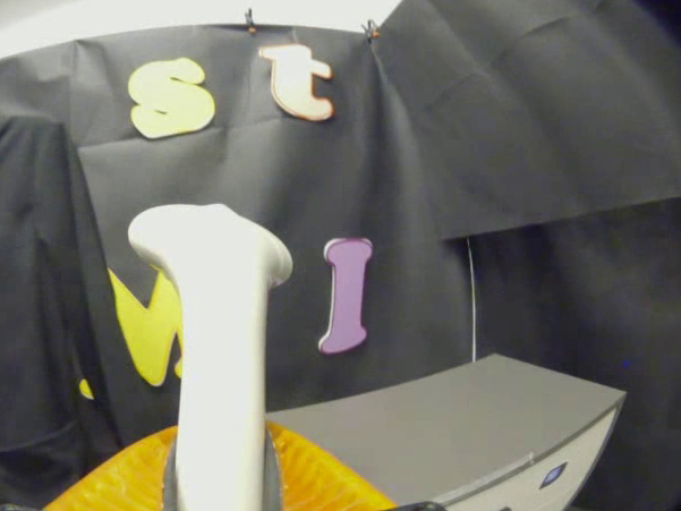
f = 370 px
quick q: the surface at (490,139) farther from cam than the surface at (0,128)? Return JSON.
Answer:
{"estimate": true}
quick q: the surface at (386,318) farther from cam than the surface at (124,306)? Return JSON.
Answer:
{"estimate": true}
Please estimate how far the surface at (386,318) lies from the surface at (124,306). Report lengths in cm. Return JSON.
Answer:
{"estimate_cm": 60.9}
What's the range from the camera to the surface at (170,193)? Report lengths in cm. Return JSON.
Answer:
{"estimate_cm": 69.8}
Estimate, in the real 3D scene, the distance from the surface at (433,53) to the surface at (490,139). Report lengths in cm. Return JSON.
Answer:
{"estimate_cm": 30.2}
